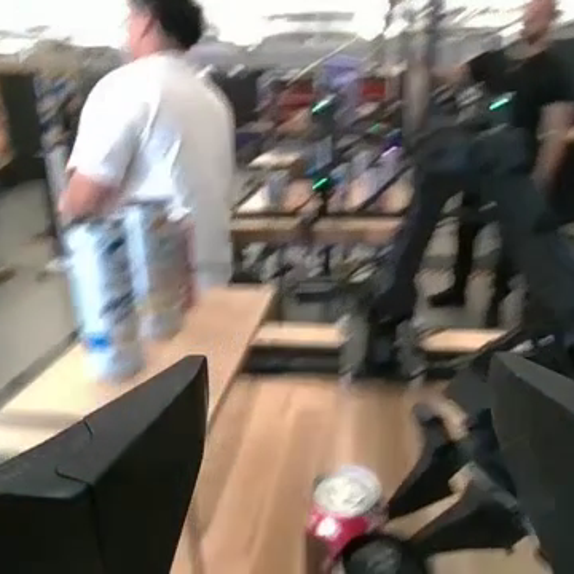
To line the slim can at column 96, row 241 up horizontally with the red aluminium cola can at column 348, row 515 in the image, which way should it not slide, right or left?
Left.
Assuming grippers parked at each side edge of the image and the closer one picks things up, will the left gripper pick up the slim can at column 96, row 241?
Yes.
